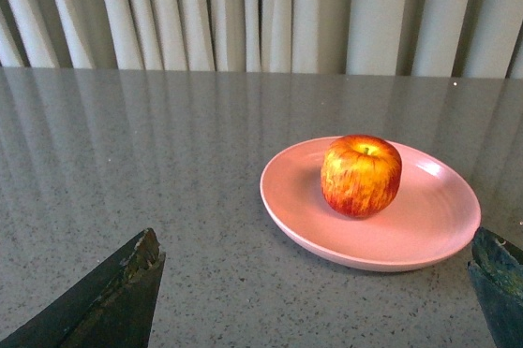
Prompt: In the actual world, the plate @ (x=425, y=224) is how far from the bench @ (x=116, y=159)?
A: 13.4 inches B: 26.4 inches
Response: A

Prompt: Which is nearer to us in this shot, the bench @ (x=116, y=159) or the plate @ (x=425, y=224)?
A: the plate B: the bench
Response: A

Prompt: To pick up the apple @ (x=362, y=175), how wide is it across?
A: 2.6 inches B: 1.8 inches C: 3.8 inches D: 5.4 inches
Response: A

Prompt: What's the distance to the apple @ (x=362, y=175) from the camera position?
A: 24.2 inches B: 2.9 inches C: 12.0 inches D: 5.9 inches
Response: C

